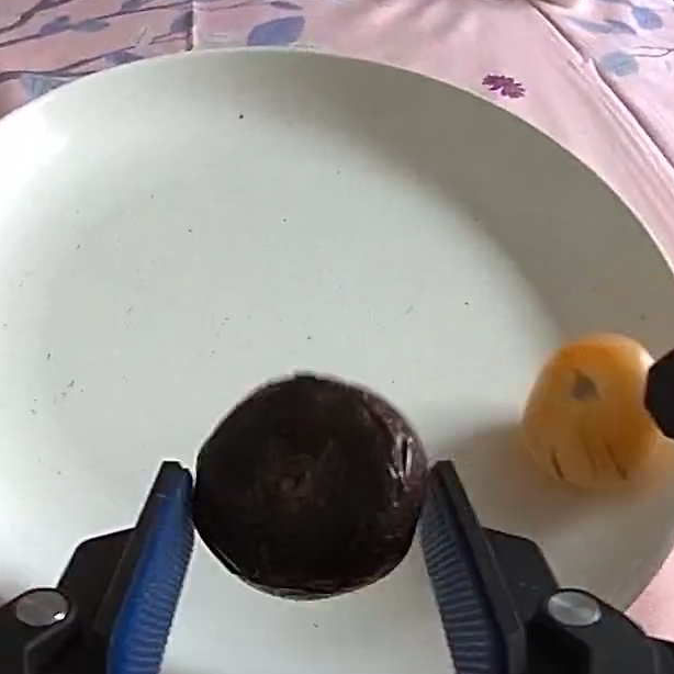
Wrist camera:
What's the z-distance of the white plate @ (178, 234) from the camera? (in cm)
23.9

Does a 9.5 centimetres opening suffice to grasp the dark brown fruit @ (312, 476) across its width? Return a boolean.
True

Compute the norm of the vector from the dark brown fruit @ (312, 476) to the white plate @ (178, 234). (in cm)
14.9

